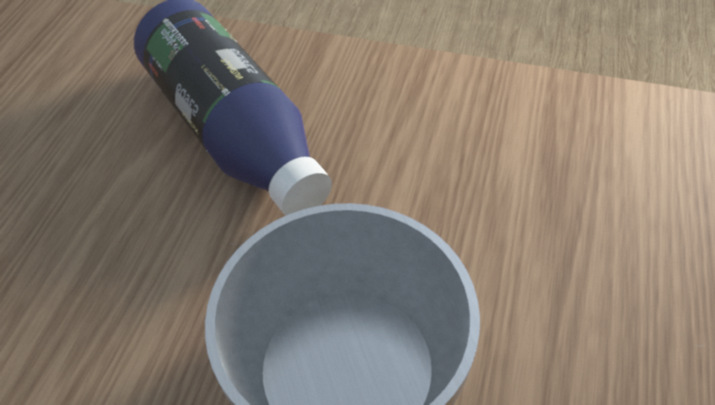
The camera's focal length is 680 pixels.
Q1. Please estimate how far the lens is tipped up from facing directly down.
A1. Around 38°.

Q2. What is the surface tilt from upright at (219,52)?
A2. Around 79°.

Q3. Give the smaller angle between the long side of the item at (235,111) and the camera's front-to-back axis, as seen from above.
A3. Around 33°.

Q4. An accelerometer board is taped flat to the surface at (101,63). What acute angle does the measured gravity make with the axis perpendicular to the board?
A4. Around 0°.

